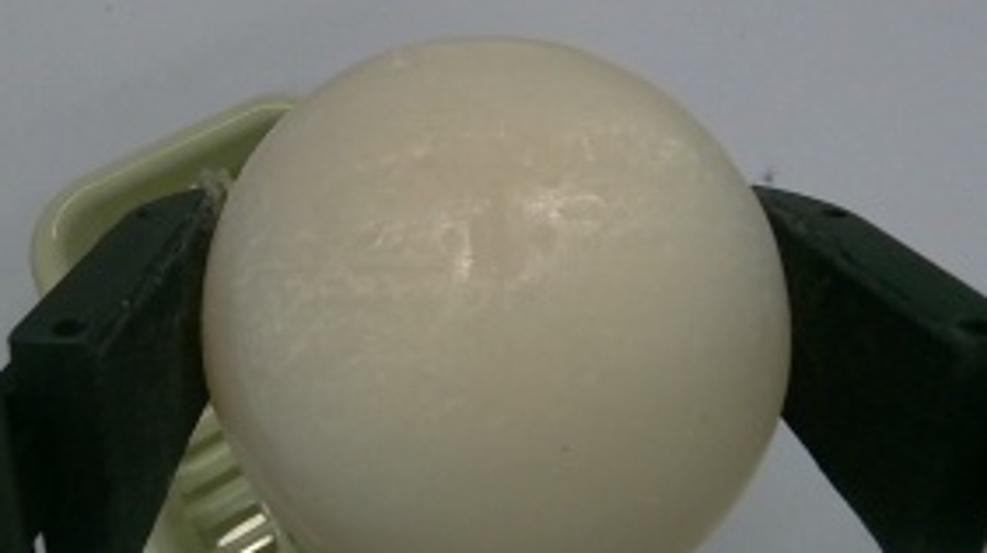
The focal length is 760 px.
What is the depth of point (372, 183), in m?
0.08
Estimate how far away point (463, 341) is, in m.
0.07
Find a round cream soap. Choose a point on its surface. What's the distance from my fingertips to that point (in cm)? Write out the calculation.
Where the fingertips would meet: pixel (464, 243), depth ≈ 11.4 cm
Round cream soap: pixel (498, 320), depth ≈ 7.2 cm
Forward = object depth - fingertip depth = 7.2 - 11.4 = -4.2 cm
Right of the fingertips ≈ 0.0 cm
Down from the fingertips ≈ 0.5 cm
Total distance = √(forward² + right² + down²) = √((-4.2)² + 0.0² + 0.5²) = 4.2 cm
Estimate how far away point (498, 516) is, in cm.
7.0
